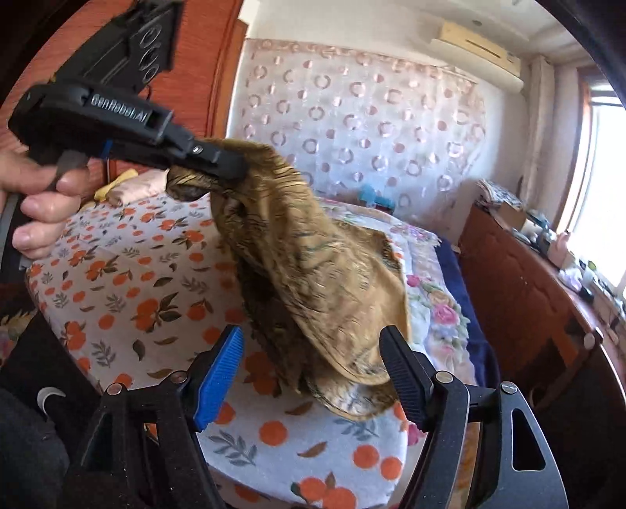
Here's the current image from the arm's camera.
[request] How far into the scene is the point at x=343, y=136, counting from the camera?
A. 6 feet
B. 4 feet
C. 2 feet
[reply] A. 6 feet
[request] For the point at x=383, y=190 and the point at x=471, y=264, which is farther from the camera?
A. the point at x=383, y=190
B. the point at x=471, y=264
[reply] A. the point at x=383, y=190
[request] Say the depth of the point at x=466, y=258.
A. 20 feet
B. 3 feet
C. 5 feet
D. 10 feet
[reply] C. 5 feet
